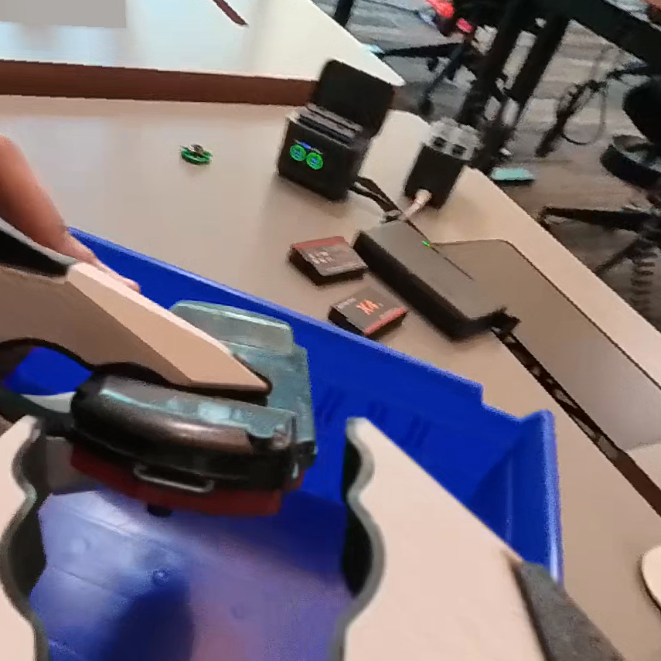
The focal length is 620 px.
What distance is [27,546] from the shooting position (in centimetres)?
8.7

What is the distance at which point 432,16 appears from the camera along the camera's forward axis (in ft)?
14.536

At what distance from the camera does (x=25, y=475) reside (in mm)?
102

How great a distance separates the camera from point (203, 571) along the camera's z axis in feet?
0.958

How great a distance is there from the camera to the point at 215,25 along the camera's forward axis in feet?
2.864

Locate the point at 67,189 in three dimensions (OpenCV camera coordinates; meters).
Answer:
(-0.225, -0.110, 0.529)

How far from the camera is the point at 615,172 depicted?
10.800 ft

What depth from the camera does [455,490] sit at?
340mm

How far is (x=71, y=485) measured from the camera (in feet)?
0.573

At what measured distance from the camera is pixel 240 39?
86.3 cm
